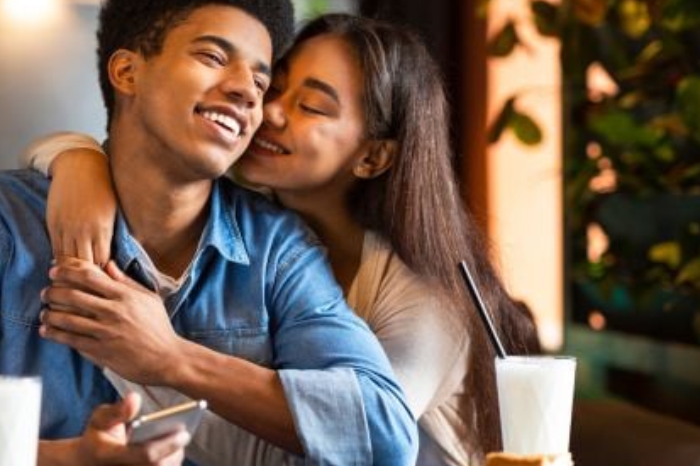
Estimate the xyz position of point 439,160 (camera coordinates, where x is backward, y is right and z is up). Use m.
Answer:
(-2.44, 0.11, 0.09)

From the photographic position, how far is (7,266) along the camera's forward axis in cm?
215

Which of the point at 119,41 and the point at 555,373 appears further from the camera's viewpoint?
the point at 119,41

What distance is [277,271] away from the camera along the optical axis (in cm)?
221

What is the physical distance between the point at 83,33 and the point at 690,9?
2.96 metres

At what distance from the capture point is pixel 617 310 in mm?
3349

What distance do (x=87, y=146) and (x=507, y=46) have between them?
3.62 ft

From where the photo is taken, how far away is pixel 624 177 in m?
3.12

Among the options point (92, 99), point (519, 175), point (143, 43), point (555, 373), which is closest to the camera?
point (555, 373)

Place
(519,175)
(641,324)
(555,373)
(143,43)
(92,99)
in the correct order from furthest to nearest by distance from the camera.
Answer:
(92,99), (519,175), (641,324), (143,43), (555,373)

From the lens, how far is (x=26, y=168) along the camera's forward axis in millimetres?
2344

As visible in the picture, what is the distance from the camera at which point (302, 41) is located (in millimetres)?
2443

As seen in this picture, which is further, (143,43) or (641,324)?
(641,324)

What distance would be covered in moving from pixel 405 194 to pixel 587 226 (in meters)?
1.00

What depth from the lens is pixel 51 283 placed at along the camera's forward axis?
6.94 feet

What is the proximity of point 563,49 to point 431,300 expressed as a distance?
3.15 ft

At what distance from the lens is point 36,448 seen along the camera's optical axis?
1.68 m

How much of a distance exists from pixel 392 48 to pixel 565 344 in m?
1.24

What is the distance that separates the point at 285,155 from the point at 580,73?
97 centimetres

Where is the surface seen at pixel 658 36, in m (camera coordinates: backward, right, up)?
(-3.05, 0.47, 0.30)

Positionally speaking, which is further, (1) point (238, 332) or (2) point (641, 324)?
(2) point (641, 324)

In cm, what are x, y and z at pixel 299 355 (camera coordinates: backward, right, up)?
(-211, -5, -13)

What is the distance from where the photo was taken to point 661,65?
3018 millimetres
